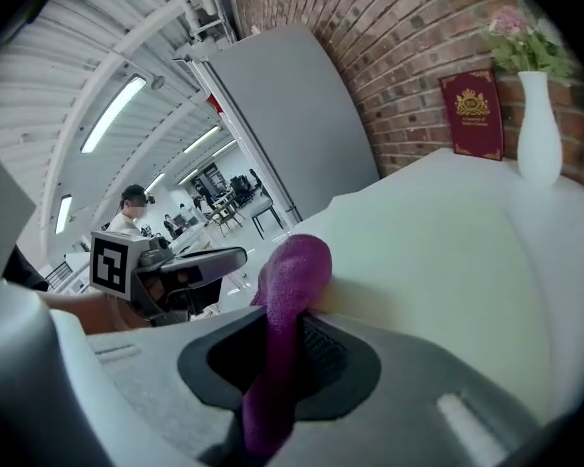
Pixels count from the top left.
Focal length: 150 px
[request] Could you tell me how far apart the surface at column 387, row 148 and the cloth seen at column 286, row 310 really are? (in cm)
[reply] Somewhere around 87.1 centimeters.
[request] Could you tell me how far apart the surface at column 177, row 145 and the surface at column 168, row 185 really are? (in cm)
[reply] Somewhere around 115.6 centimeters.
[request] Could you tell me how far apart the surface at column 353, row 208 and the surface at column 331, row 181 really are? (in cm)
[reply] Somewhere around 41.0 centimeters.
